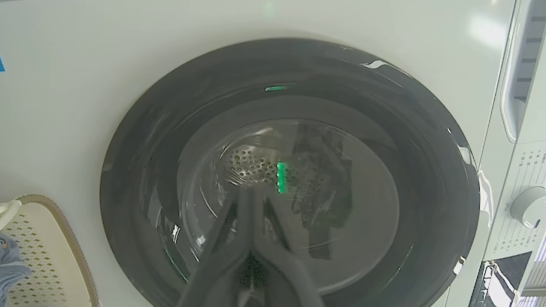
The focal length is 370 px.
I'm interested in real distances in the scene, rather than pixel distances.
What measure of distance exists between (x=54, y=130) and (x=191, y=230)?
23.0 centimetres

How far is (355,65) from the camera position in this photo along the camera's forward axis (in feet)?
1.264

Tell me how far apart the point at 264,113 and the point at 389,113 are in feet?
0.468

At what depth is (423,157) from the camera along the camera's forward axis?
0.433 metres

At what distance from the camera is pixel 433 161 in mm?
429

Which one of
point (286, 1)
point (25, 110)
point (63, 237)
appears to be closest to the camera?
point (286, 1)

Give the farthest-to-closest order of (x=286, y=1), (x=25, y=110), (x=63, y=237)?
(x=63, y=237) → (x=25, y=110) → (x=286, y=1)

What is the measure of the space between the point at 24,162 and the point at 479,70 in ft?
1.940

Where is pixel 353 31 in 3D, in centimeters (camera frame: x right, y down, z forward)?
(8.7, -13.1, 39.8)

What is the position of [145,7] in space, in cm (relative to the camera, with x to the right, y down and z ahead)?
(-13.7, -15.8, 39.4)

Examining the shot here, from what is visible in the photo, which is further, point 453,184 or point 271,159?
point 271,159

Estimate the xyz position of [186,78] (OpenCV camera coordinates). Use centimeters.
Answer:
(-9.4, -8.1, 39.8)

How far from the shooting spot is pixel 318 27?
15.63 inches

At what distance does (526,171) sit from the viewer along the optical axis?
1.561 ft

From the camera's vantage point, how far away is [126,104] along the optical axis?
0.448 metres

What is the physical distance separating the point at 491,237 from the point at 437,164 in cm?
18.8

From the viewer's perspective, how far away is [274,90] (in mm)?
415

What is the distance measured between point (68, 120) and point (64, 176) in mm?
90

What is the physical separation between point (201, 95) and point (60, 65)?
0.178 meters

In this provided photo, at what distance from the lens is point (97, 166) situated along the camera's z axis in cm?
49.3

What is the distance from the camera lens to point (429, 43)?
0.402 m

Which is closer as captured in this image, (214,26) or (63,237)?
(214,26)
